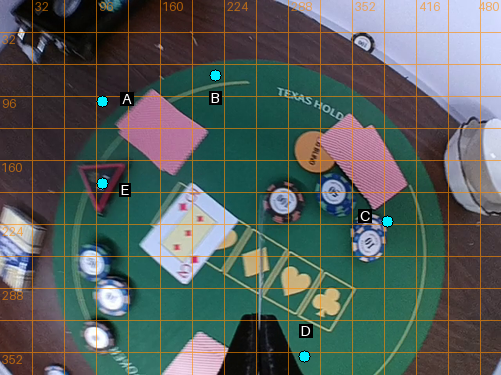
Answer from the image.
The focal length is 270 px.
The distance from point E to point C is thirteen inches.
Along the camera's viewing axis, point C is eleven inches out.
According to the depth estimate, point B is twelve inches from the camera.
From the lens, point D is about ten inches away.
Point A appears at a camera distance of eleven inches.
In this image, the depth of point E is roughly ten inches.
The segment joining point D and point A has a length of fifteen inches.
